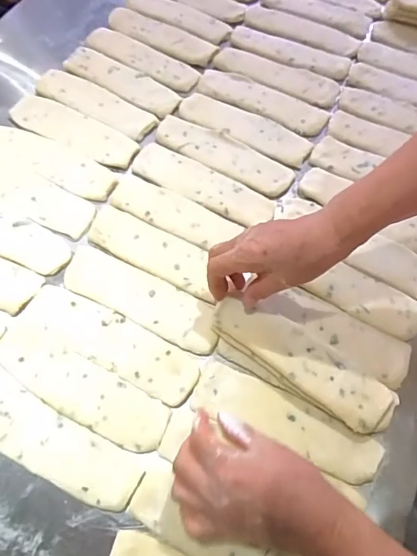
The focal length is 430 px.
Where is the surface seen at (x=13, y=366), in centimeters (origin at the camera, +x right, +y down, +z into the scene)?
(-20.7, 9.4, 46.2)

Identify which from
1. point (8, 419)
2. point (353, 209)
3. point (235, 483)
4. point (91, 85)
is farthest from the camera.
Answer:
point (91, 85)

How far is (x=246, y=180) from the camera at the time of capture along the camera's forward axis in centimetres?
57.7

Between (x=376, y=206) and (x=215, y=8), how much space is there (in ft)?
1.856

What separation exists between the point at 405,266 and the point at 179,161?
0.321m

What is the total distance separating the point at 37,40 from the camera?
0.677 m

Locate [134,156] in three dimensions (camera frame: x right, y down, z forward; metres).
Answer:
(-0.101, -0.169, 0.593)

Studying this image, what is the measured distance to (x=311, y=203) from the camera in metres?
0.560

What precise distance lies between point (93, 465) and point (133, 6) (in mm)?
714

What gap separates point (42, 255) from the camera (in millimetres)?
524

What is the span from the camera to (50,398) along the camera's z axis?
449 mm

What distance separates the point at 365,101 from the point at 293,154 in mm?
156

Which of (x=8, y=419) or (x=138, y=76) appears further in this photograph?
(x=138, y=76)

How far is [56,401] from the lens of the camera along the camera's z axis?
0.448 m

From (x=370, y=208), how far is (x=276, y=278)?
4.14 inches

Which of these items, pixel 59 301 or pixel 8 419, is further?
pixel 59 301

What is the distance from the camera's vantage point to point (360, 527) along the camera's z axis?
304 millimetres

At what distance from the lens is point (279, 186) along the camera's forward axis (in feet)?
1.874

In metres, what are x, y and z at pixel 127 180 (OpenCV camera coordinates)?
(-0.108, -0.131, 0.574)

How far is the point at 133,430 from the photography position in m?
0.438

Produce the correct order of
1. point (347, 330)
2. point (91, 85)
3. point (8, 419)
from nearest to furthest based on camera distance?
point (8, 419)
point (347, 330)
point (91, 85)

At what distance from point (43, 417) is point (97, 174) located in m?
0.310

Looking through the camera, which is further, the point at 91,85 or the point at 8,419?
the point at 91,85
